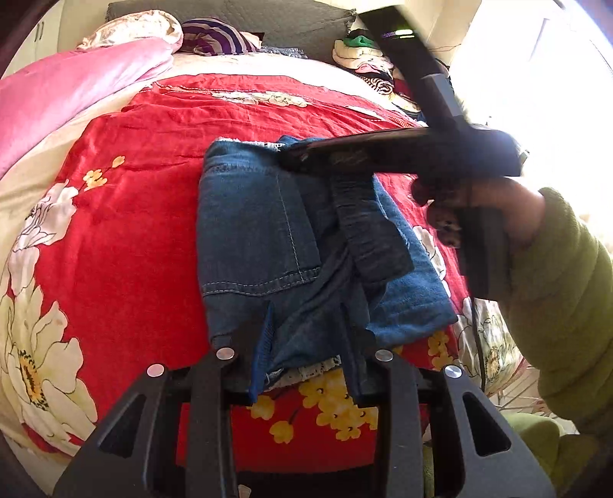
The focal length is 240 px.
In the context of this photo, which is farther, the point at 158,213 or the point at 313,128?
the point at 313,128

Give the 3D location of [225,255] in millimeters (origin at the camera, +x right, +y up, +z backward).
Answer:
(-44, -1, -124)

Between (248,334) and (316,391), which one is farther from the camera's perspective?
(316,391)

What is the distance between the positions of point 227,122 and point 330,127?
6.72 inches

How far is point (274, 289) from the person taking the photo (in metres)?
0.117

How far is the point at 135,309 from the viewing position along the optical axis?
11.4 centimetres

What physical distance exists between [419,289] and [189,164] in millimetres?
240

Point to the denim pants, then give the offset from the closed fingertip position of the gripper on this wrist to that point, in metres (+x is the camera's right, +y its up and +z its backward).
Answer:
[276,238], offset (-0.016, 0.043, 0.000)

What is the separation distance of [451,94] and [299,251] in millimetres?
117

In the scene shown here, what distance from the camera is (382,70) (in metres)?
1.242

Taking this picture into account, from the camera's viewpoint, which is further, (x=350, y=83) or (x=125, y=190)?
(x=350, y=83)

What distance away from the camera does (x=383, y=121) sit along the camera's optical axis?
463 mm

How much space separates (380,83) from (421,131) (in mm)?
1697

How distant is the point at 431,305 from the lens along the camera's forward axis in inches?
6.33

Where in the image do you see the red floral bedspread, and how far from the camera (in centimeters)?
(127, 230), 14.0 centimeters

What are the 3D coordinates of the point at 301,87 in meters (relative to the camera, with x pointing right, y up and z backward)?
(-0.009, 0.447, -0.524)

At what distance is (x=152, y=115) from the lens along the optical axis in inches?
8.68

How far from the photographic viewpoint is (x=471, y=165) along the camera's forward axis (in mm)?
85

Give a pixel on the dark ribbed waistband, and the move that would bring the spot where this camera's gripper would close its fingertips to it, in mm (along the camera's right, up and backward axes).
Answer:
(368,230), offset (37, 48, 0)

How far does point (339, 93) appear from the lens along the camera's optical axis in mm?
595
